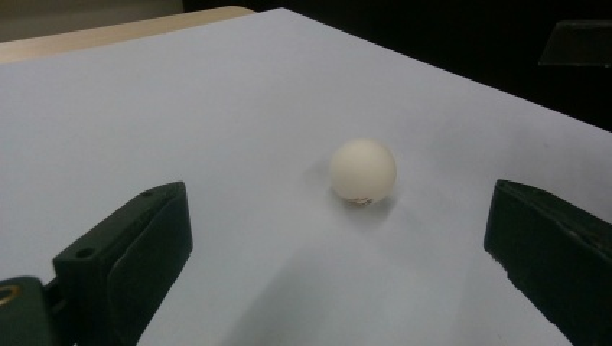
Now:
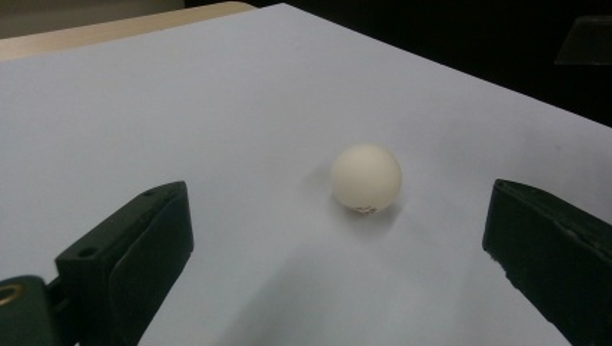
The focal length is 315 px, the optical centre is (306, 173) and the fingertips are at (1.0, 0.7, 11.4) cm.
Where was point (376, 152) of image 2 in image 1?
[372, 146]
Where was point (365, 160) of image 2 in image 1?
[362, 155]
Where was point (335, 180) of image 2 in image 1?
[333, 174]
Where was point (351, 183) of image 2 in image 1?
[348, 176]
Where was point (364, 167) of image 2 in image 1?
[361, 161]
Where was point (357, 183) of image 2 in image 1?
[354, 176]
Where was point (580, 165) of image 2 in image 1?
[568, 162]
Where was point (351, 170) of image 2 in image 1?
[349, 164]
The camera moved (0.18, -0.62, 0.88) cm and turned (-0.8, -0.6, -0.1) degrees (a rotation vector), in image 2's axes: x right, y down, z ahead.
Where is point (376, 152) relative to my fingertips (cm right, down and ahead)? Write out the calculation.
In image 1: (372, 146)
Lens distortion: small
With the camera's turn undone = (372, 146) rotated by (0.8, 0.6, 0.1) degrees = (376, 142)
Disparity in y = 142 − 152 = -10 px
Pixels from centre = 142 − 173 = -31 px
Depth = (focal length × move down − pixels from centre × move ahead) / disparity = (315 × (-0.62) − (-31) × 0.88) / (-10) = (-195.3 − (-27.28)) / (-10) = -168.02 / (-10) = 16.8 cm
Right of the camera = (x − centre x) × depth / focal length = (376 − 306) × 16.8 / 315 = 3.7 cm
Down from the camera = (y − centre y) × depth / focal length = (152 − 173) × 16.8 / 315 = -1.1 cm
Offset = (right, down, depth) − fingertips = (3.7, -1.1, 16.8) − (1.0, 0.7, 11.4) = (2.7, -1.8, 5.4) cm
Is that point where the fingertips would close? no
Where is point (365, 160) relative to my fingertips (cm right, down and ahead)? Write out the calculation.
In image 1: (362, 155)
Lens distortion: small
With the camera's turn undone = (362, 155) rotated by (0.8, 0.6, 0.1) degrees = (365, 151)
Disparity in y = 151 − 160 = -9 px, too small to triangulate
Depth by eye ≈ 16.6 cm
Right of the camera = (x − centre x) × depth / focal length = (365 − 306) × 16.6 / 315 = 3.1 cm
Down from the camera = (y − centre y) × depth / focal length = (160 − 173) × 16.6 / 315 = -0.7 cm
Offset = (right, down, depth) − fingertips = (3.1, -0.7, 16.6) − (1.0, 0.7, 11.4) = (2.1, -1.4, 5.2) cm
Is that point where the fingertips would close? no
